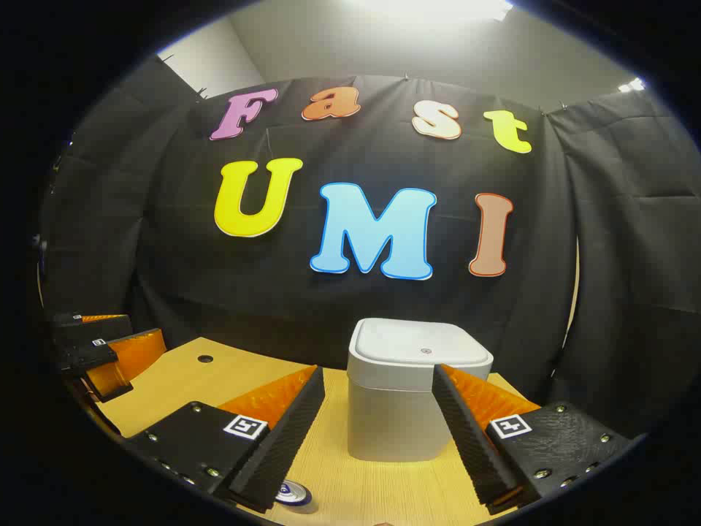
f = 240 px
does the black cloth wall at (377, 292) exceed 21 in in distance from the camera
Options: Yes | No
Yes
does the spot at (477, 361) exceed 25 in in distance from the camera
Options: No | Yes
No
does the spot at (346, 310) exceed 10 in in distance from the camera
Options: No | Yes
Yes
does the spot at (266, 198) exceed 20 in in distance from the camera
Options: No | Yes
Yes
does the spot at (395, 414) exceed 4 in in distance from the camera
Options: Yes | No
Yes
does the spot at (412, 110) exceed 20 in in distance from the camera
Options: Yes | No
Yes
